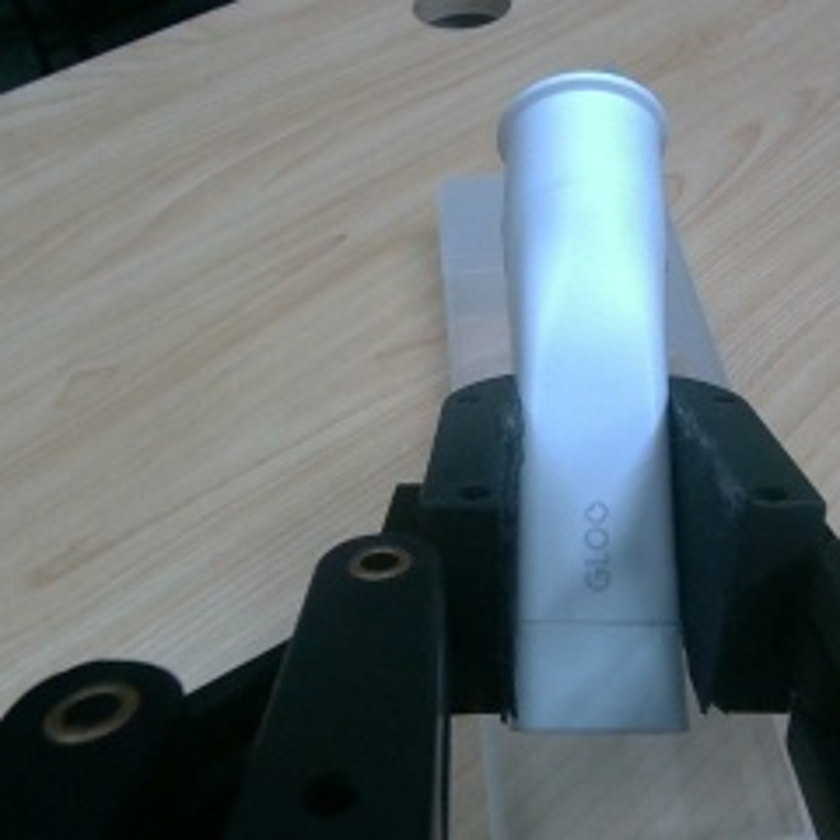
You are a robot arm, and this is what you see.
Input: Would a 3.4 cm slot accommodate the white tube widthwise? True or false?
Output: true
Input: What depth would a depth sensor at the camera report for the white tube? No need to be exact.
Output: 10 cm
